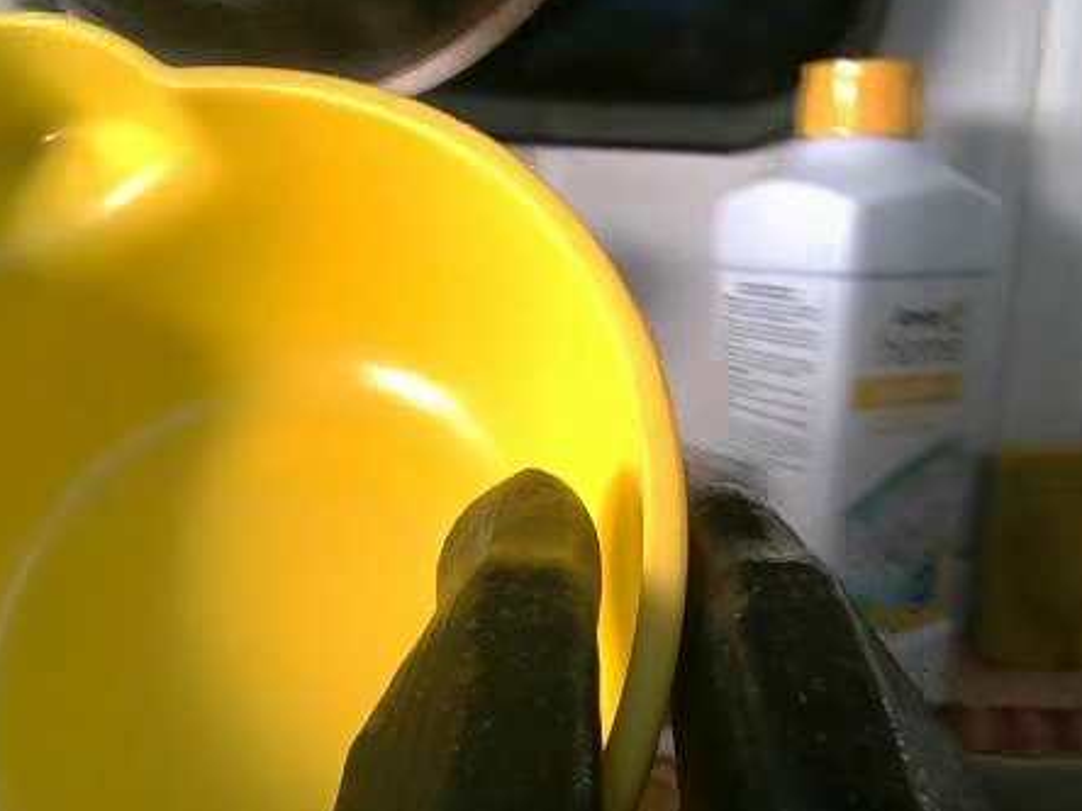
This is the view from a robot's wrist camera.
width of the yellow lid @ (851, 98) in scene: 23 millimetres
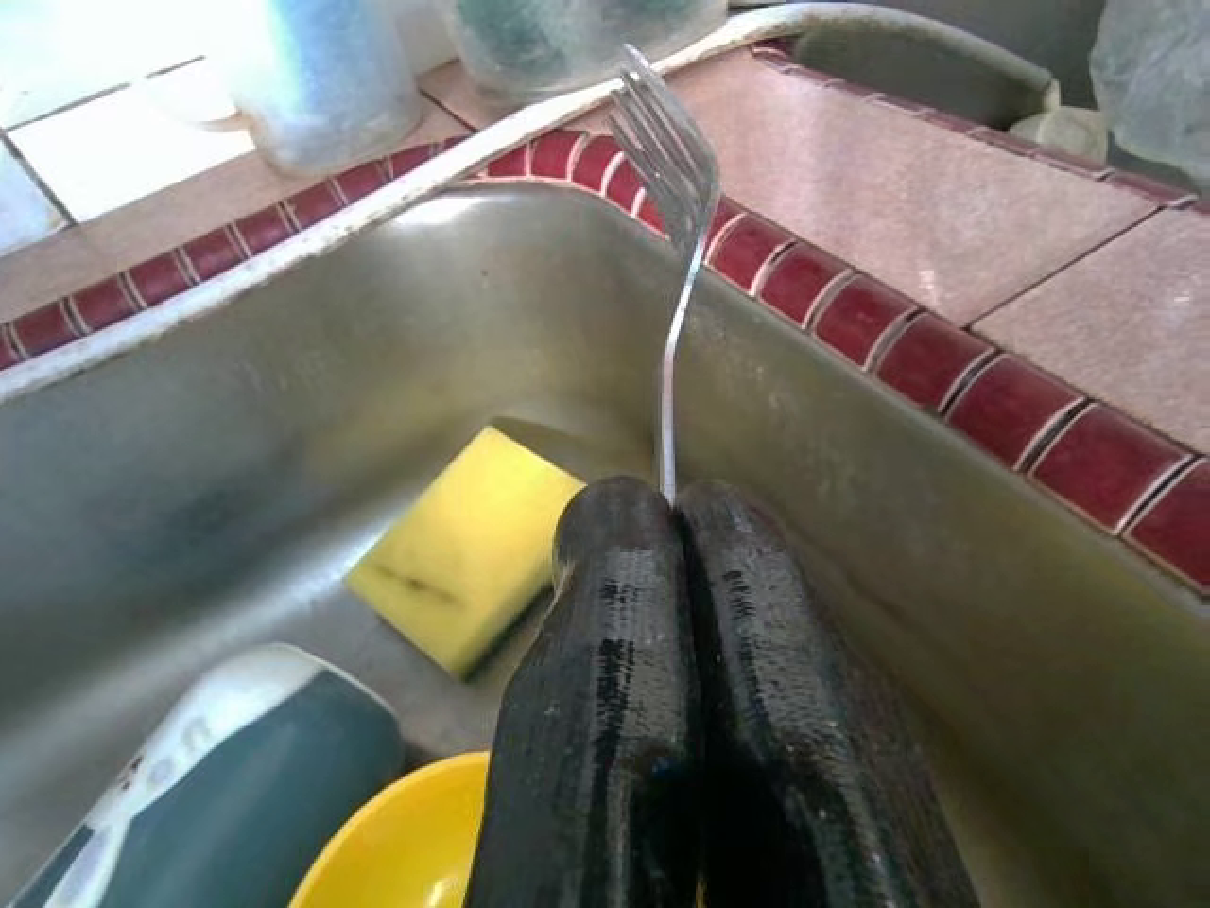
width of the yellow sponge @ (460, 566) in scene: 89 millimetres
